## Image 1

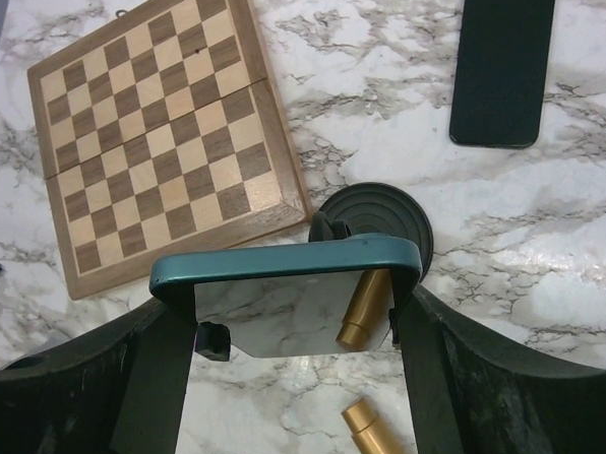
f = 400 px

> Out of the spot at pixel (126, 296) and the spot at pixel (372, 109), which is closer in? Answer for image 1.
spot at pixel (372, 109)
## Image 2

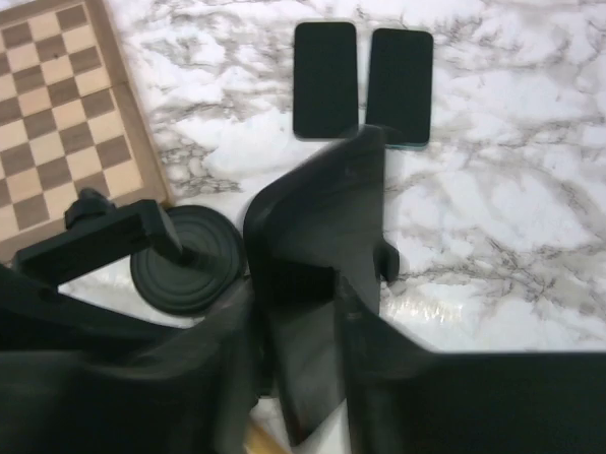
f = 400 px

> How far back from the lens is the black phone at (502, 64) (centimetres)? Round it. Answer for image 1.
33
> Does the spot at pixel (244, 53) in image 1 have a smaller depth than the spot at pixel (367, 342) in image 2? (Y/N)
N
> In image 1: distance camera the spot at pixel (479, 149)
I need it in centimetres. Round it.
34
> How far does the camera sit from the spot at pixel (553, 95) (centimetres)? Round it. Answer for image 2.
44
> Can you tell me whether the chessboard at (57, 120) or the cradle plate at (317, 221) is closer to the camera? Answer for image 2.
cradle plate
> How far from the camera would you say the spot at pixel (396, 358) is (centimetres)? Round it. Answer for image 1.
35
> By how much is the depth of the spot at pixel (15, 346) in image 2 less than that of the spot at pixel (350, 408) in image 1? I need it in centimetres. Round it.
20
